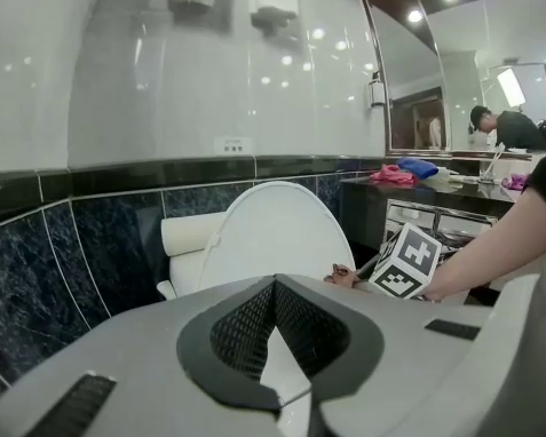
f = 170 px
1. Is the surface at x=330, y=261 more distant from the camera than 23 cm? Return a boolean.
true
2. So how far away from us is the surface at x=183, y=121 in this picture? In centimetres, please. Round it. Answer in a sentence.
From the viewpoint of this photo, the surface at x=183, y=121 is 33 cm away.
3. Estimate the real-world distance between the surface at x=180, y=47 and the surface at x=310, y=124. In centimetres, please. Round it. Answer in a sentence.
The real-world distance between the surface at x=180, y=47 and the surface at x=310, y=124 is approximately 43 cm.
4. depth check: the surface at x=348, y=38 vs the surface at x=231, y=138, which is farther
Answer in a sentence.
Between the surface at x=348, y=38 and the surface at x=231, y=138, the object deeper in the scene is the surface at x=348, y=38.
5. What distance is there between the surface at x=183, y=121 and the surface at x=231, y=138? In centimetres, please. Round it. Answer in a sentence.
The distance separating the surface at x=183, y=121 and the surface at x=231, y=138 is roughly 12 cm.
6. Where along the depth axis is the surface at x=310, y=124, counting from the camera? In centimetres, please. Round it. Answer in a sentence.
The range from the camera to the surface at x=310, y=124 is 49 cm.
7. depth from camera for the surface at x=180, y=47
In centimetres, please. Round it. Answer in a sentence.
Seen from the camera, the surface at x=180, y=47 lies at a depth of 26 cm.
